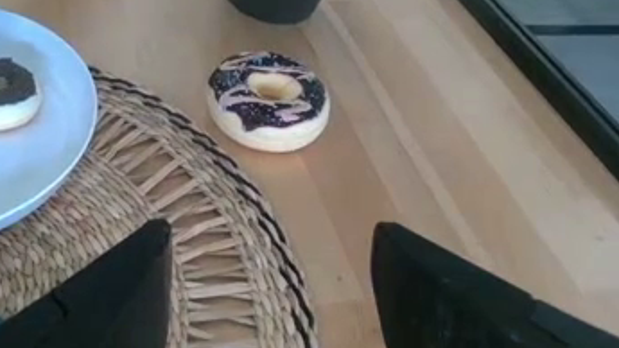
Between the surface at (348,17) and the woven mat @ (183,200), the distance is 0.275 meters.
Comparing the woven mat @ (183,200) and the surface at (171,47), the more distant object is the surface at (171,47).
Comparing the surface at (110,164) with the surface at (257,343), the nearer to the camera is the surface at (257,343).
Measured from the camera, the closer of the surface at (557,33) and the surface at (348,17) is the surface at (348,17).
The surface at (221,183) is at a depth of 0.348 meters.
